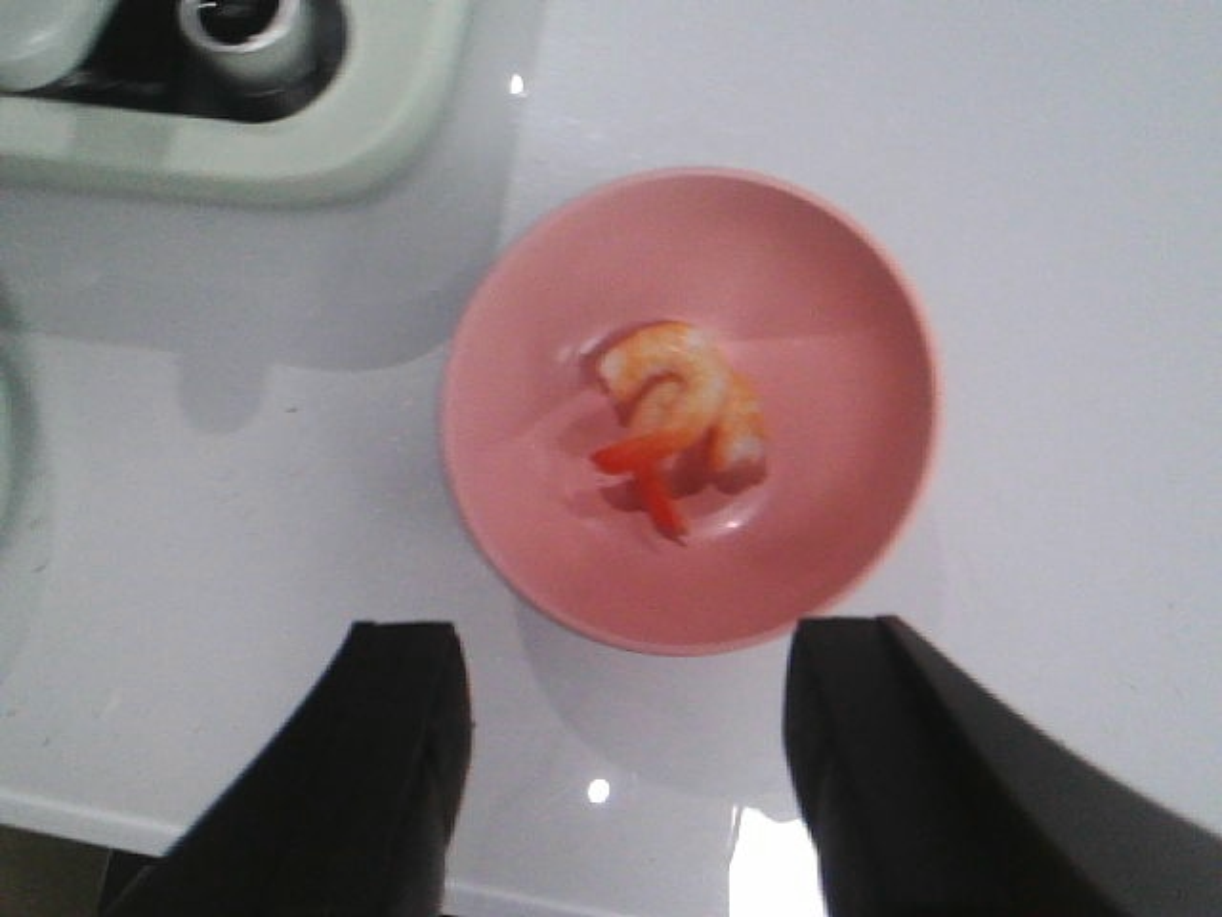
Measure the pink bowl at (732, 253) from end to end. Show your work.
Real size ≈ 13.6 cm
Edges: (503, 572), (875, 246)
Size in the image = √((875 - 503)² + (572 - 246)²) = 495 px
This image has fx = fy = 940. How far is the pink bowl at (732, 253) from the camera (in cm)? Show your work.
Depth = focal length · real size / size in the image = 940 · 13.6 / 495 = 25.8 cm
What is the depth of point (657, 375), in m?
0.299
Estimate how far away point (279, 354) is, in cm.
32.7
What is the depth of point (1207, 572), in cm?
29.6
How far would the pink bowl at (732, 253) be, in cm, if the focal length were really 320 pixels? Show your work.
Depth = focal length · real size / size in the image = 320 · 13.6 / 495 = 8.8 cm
